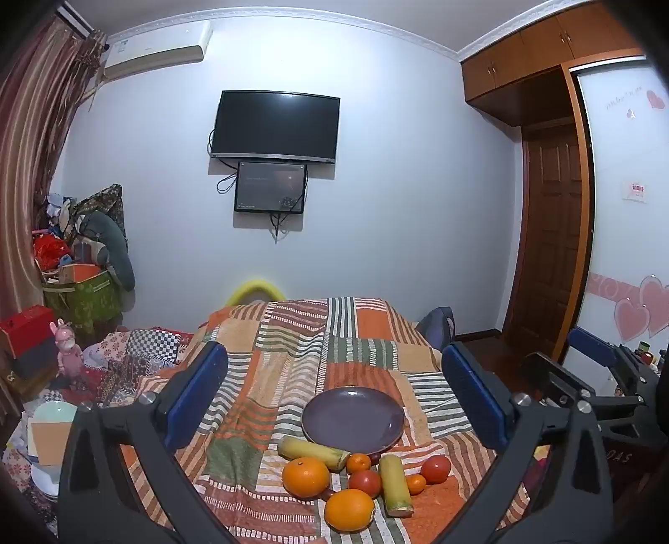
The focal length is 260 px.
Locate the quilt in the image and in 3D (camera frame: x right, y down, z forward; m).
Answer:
(368, 360), at (0.086, 0.239, 0.652)

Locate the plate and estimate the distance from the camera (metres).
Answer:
(353, 418), 0.436 metres

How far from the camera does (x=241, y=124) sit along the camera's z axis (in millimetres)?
1217

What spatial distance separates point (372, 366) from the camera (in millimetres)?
638

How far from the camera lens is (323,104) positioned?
1.299 meters

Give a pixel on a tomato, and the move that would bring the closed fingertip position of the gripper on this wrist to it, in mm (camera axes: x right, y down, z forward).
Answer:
[365, 483], offset (39, 248, 122)

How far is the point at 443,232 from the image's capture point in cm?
172.8

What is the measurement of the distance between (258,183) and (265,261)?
1.494 feet

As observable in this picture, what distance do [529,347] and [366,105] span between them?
2265 millimetres

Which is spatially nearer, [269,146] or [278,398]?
[278,398]

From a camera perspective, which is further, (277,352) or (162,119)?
(162,119)

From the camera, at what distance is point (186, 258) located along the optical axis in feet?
4.490

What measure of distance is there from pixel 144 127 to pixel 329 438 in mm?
1860

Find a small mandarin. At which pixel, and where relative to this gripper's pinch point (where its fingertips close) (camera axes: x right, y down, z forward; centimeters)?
[358, 463], offset (3.4, 25.1, 16.9)

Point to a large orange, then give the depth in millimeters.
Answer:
[305,476], 255 millimeters

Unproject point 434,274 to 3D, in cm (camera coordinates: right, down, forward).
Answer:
(71.8, 3.5, 178.2)

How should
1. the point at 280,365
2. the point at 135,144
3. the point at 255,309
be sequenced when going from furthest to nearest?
the point at 135,144 > the point at 255,309 > the point at 280,365

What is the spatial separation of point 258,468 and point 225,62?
194.4cm

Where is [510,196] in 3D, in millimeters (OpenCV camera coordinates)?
(1544, -654, 1833)

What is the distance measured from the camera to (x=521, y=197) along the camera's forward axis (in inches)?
70.19

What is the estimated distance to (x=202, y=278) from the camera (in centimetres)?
141.7

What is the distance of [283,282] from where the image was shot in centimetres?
154.2
